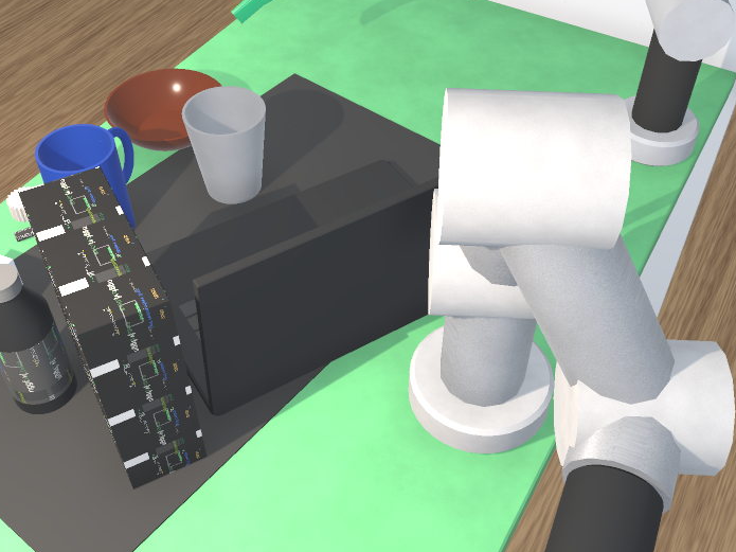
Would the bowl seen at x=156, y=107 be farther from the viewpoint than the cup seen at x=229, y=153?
yes
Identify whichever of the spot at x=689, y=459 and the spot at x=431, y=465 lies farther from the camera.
the spot at x=431, y=465
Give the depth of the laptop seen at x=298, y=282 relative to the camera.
26.9 in
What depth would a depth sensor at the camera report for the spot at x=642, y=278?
57.2 in
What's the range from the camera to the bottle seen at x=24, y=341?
28.1 in
